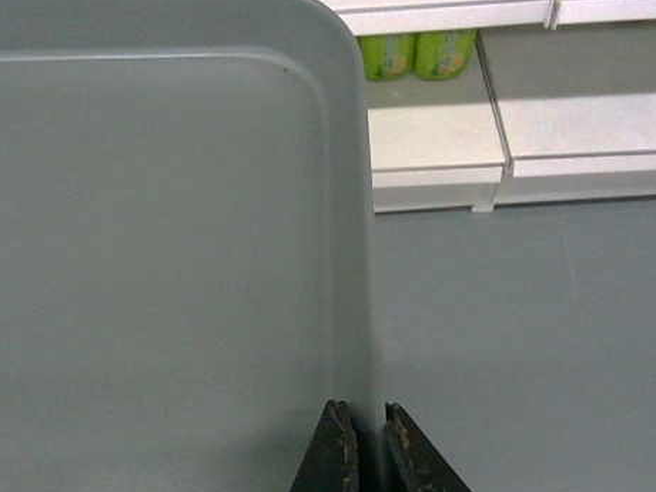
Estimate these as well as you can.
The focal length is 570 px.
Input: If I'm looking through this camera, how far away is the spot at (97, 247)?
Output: About 12.4 cm.
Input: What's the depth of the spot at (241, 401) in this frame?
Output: The depth is 10.5 cm.
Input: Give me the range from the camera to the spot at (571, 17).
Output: Roughly 80.4 cm from the viewpoint.
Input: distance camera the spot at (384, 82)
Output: Roughly 108.9 cm.
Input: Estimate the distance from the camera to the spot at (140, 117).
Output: About 14.7 cm.
